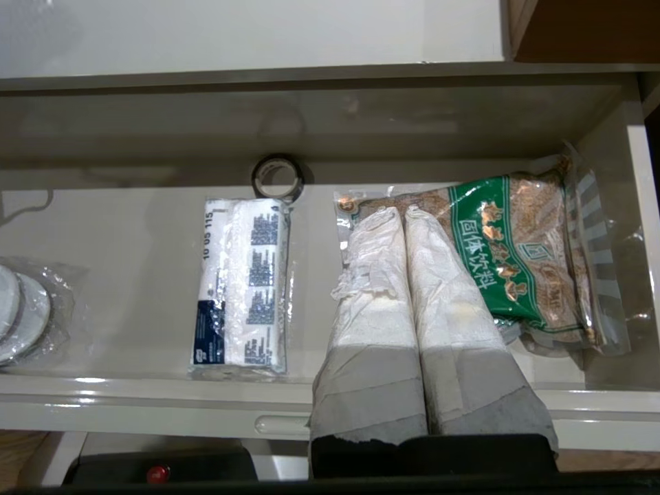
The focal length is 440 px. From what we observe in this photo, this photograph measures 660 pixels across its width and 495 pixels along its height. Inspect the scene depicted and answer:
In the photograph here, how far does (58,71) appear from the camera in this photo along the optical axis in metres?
0.38

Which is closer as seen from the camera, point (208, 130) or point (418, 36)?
point (418, 36)

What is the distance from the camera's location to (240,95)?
1.303 ft

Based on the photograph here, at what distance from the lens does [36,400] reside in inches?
14.62

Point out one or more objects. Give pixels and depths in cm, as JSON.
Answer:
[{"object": "drawer", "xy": [128, 276], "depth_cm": 54.7}]

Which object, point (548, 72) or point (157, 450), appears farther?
point (157, 450)

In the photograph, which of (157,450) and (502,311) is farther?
(157,450)

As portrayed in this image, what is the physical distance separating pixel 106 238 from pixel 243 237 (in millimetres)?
196

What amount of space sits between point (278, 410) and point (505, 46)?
0.33 metres

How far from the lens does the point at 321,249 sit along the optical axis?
0.52m

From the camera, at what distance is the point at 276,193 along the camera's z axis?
53.3 centimetres

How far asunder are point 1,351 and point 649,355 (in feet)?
2.12

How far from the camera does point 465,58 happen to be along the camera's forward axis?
0.33 meters

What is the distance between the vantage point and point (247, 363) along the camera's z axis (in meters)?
0.46

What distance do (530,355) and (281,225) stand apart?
11.98 inches

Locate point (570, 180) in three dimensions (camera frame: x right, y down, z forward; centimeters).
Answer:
(25.8, -7.2, 45.4)

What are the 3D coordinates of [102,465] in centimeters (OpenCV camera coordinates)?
(-29.7, 28.6, 60.0)

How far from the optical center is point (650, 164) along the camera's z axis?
354mm
